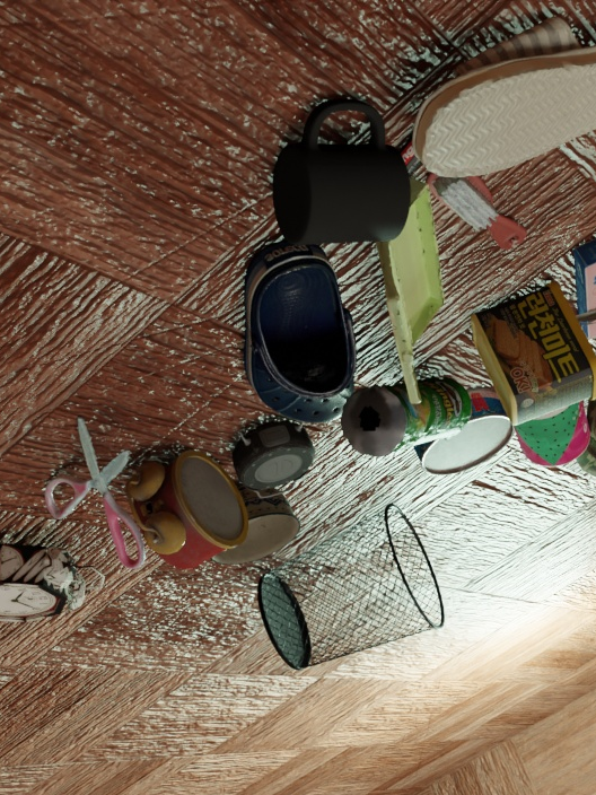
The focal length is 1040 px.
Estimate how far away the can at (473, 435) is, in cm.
130.4
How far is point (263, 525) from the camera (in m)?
1.23
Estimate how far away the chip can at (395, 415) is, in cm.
110.7
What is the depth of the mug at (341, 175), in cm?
82.8
